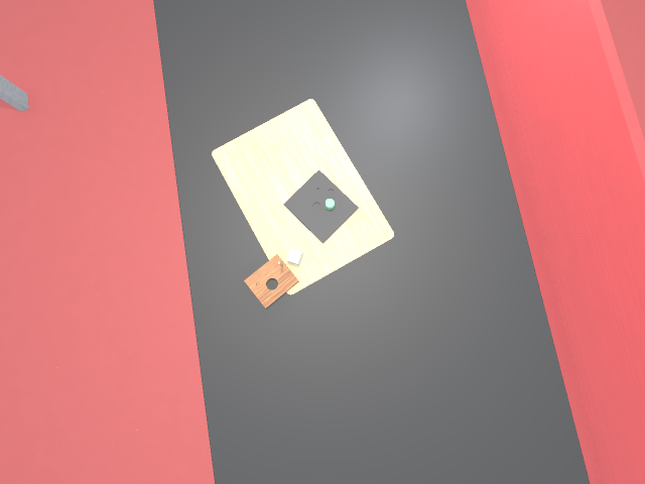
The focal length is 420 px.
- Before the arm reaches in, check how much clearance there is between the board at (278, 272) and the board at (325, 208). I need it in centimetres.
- 10 cm.
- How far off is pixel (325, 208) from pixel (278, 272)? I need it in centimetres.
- 19 cm.
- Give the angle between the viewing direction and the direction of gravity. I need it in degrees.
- 9°.
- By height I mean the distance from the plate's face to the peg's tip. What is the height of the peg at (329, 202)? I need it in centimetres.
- 2 cm.
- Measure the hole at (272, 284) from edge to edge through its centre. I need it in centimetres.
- 3 cm.
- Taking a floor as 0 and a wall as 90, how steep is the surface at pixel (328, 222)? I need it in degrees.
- 0°.
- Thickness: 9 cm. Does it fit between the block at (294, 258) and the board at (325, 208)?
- No.
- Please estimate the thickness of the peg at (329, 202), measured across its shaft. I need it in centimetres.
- 2 cm.
